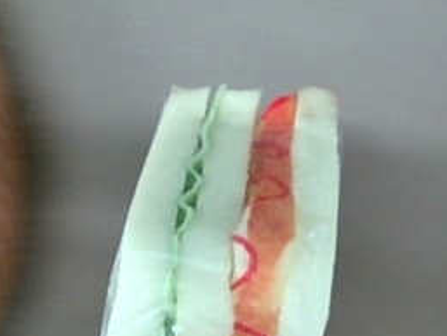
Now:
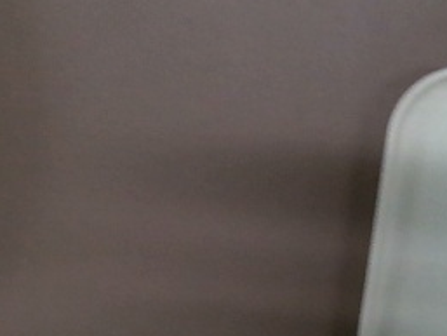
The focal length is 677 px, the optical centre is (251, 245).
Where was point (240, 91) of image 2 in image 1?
[402, 176]
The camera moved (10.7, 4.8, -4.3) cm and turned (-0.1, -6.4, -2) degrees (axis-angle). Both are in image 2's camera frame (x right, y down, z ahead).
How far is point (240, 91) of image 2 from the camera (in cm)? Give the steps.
Match in image 1: (402, 176)
Lens distortion: small
With the camera's turn undone = (402, 176) rotated by (0.1, 6.4, 2) degrees = (486, 179)
Disparity in x = 486 - 240 = 246 px
Pixels from centre = 486 - 251 = 235 px
Depth = (focal length × move right - pixels from centre × move ahead) / disparity = (677 × 10.7 - 235 × (-4.3)) / 246 = (7243.9 - (-1010.5)) / 246 = 8254.4 / 246 = 33.6 cm
